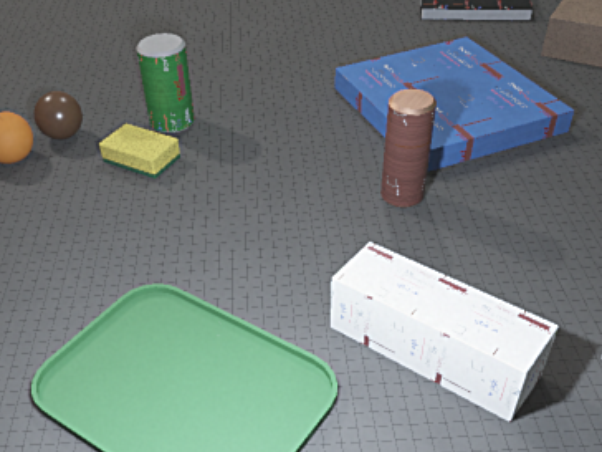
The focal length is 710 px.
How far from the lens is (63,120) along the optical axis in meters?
0.977

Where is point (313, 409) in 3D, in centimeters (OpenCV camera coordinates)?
(1.1, 16.9, 64.1)

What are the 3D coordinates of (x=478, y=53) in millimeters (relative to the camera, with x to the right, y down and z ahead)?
(267, -257, 1122)

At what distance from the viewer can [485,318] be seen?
63.9 cm

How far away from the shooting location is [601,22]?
44.43 inches

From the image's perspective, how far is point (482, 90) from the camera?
1.034 meters

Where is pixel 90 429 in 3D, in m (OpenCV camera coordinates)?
(-0.193, 0.186, 0.623)

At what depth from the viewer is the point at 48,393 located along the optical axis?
25.81 inches

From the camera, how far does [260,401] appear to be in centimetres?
64.8

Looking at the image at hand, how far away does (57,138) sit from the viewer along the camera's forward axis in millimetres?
997

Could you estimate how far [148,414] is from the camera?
2.087 feet

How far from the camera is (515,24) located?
4.204ft
